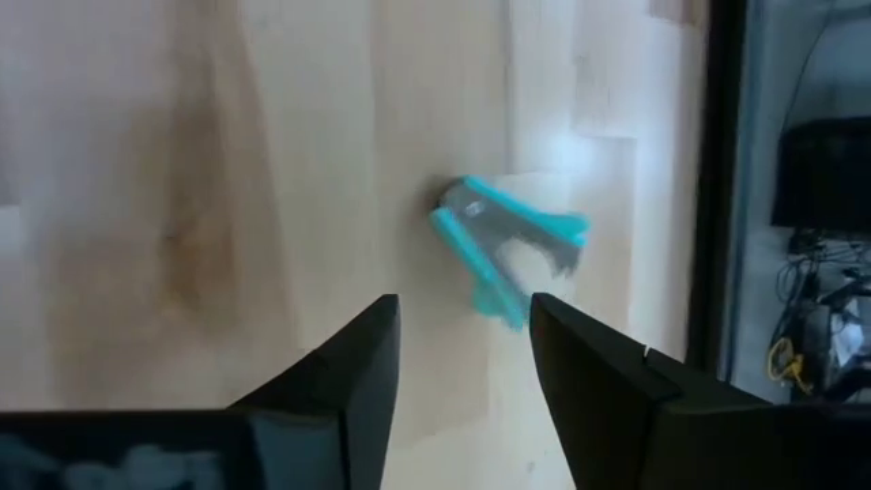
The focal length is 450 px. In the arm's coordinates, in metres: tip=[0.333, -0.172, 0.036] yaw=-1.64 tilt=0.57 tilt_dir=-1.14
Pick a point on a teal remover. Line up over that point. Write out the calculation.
Teal remover: at (508, 244)
Spot straight below the gripper: (398, 286)
Error right in the image: about 0.033 m
Error up in the image: about 0.013 m
Image right, in the arm's axes = (cos(yaw), sin(yaw)) = (cos(-1.64), sin(-1.64)) = (-0.069, -0.998)
Image up, in the arm's axes = (-sin(yaw), cos(yaw)) = (0.998, -0.069)
Move = error right * image right + error up * image up = 0.033 * (-0.069, -0.998) + 0.013 * (0.998, -0.069) = (0.011, -0.034) m
Goal = tip + move = (0.333, -0.172) + (0.011, -0.034) = (0.344, -0.206) m
Distance to move = sqrt(0.011^2 + (-0.034)^2) = 0.036 m
Already lined up (within 0.02 m)? 0.036 >= 0.02, so no
